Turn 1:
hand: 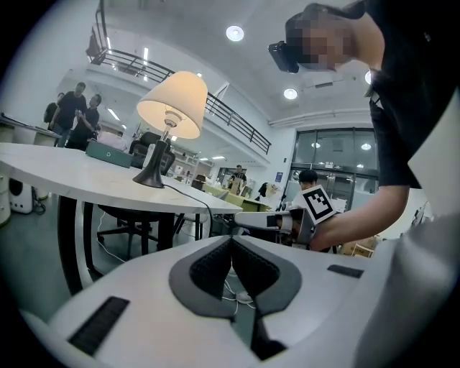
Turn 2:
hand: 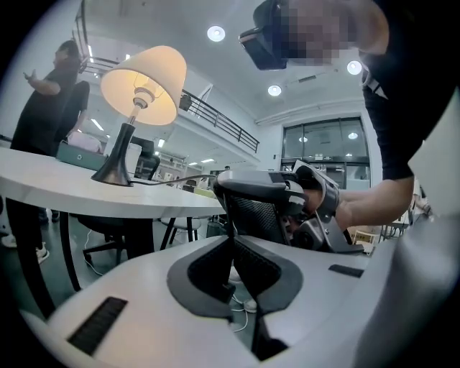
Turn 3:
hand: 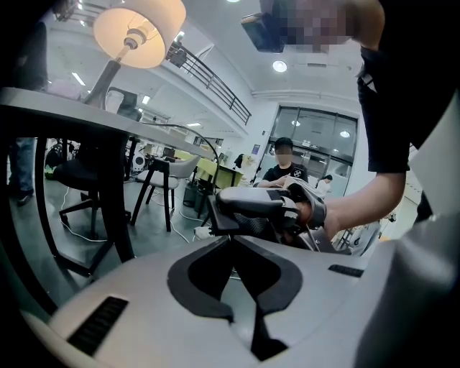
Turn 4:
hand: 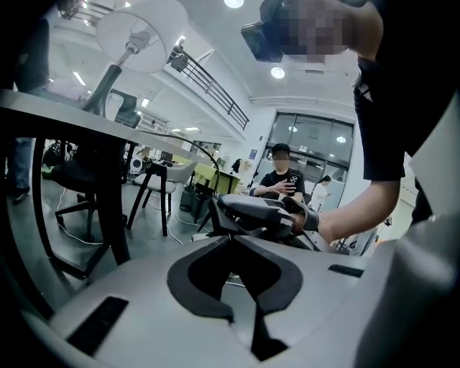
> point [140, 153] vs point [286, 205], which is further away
Point [140, 153]
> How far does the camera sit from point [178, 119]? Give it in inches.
Approximately 147.5 in
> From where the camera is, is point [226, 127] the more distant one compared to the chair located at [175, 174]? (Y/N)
Y
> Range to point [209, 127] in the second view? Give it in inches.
Approximately 126.5 in
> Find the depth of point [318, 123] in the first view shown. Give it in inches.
Approximately 130.5 in
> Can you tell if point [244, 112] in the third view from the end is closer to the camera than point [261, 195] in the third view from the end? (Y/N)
N
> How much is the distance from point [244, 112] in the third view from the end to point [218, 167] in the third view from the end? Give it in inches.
Approximately 117.7 in
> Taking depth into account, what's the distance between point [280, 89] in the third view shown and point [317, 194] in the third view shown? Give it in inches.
Approximately 218.3 in
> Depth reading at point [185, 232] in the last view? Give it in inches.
Approximately 40.4 in
